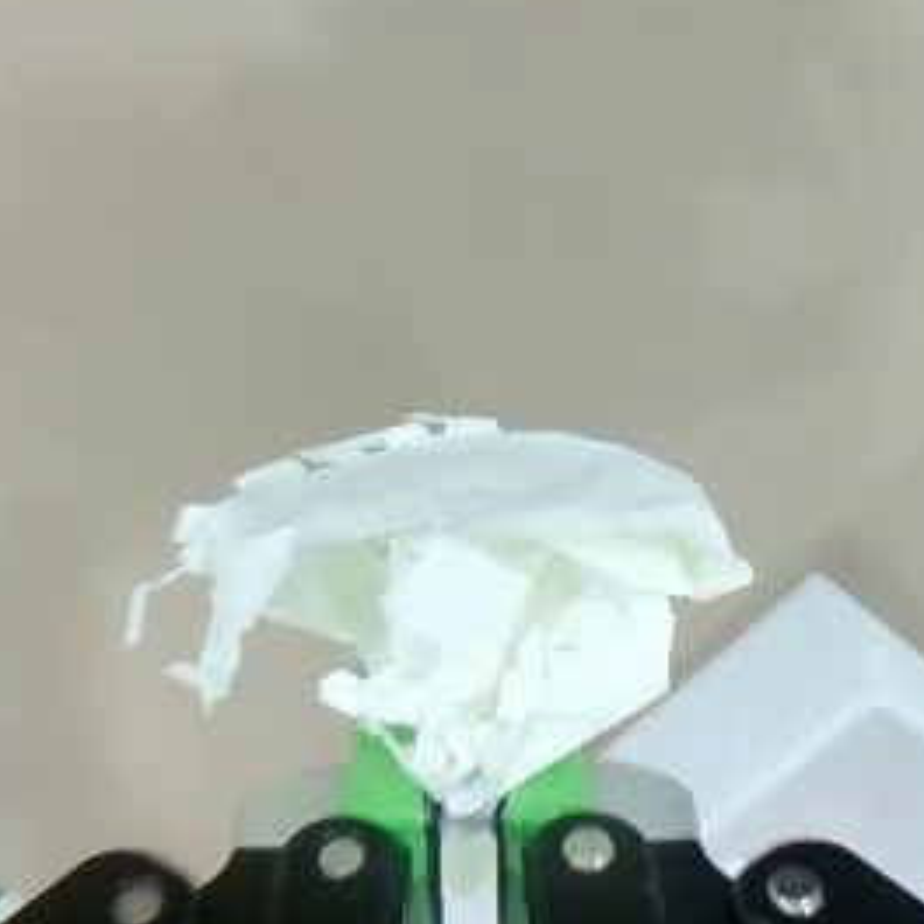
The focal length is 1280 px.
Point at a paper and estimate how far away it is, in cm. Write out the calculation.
Location: (498, 572)
Edge pixels: (231, 496), (668, 686)
Size in pixels = sqrt((668 - 231)**2 + (686 - 496)**2) = 477 px
Physical size ~ 4.8 cm
Depth = focal length * physical size / size in pixels = 1280 * 4.8 / 477 = 12.9 cm
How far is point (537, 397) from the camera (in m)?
0.351
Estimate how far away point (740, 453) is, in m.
0.365
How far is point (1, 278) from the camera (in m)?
0.324
